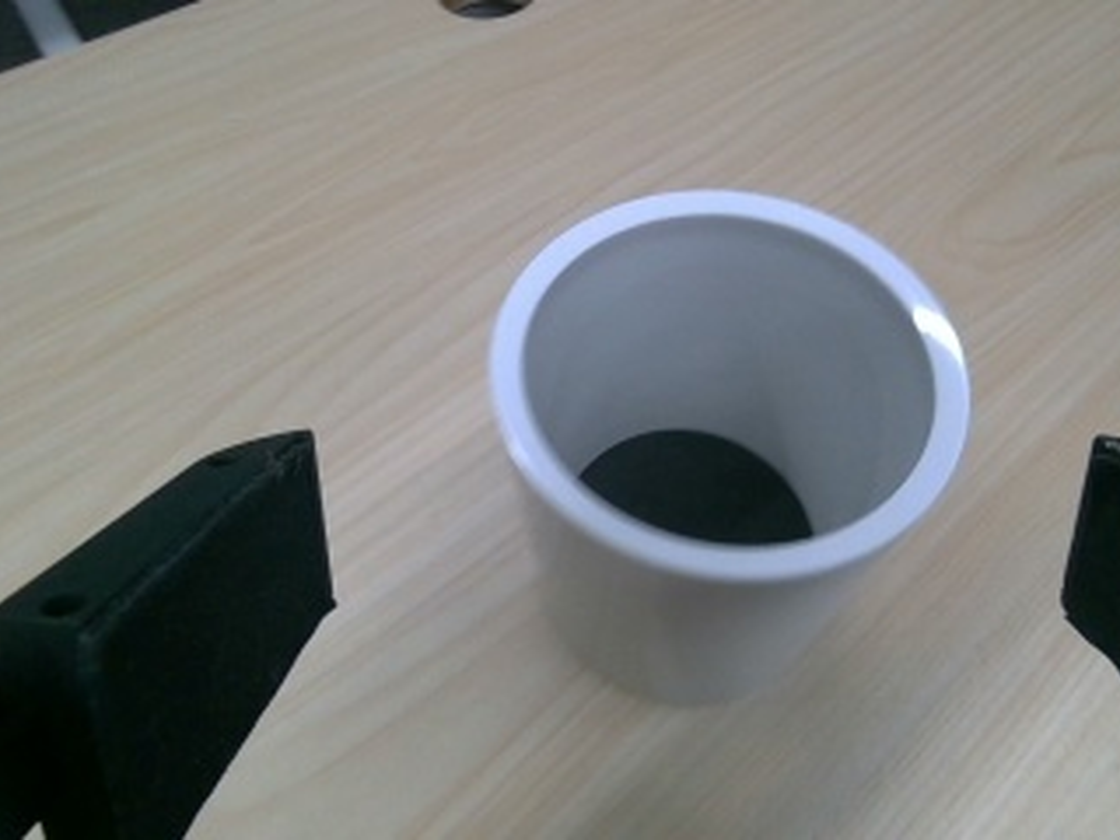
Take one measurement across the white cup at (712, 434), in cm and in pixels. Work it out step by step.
True span ≈ 8.3 cm
Edge pixels: (527, 266), (860, 567)
Apparent span = √((860 - 527)² + (567 - 266)²) = 449 px
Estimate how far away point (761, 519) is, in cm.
20.3
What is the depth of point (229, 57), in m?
0.350
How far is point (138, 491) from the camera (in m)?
0.227
